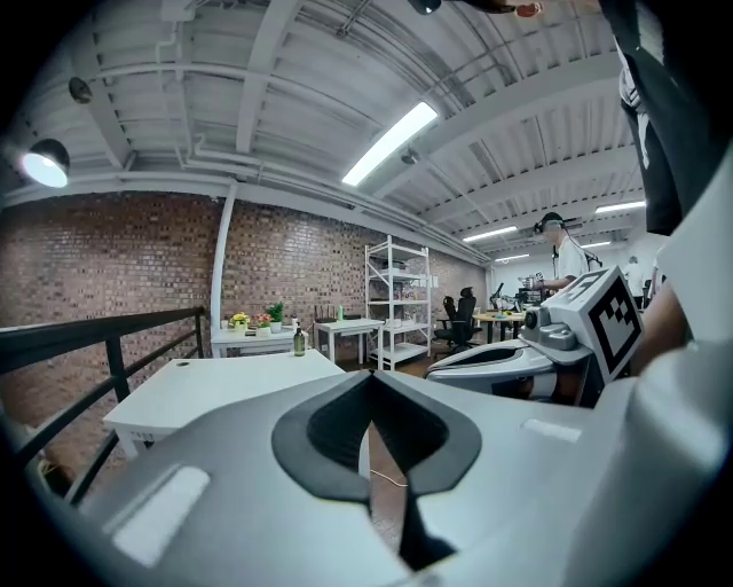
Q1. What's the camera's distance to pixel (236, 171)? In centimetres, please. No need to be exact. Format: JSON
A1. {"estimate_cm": 150}

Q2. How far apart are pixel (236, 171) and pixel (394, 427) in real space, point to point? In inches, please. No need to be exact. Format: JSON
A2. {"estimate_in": 105}

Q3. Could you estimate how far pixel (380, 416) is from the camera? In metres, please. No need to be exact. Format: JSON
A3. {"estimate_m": 0.10}

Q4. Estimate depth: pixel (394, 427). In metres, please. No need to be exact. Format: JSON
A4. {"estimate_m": 0.08}

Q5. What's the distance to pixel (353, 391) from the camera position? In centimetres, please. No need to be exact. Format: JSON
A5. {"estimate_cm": 9}

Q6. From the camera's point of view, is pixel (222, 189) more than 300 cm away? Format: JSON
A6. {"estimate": false}

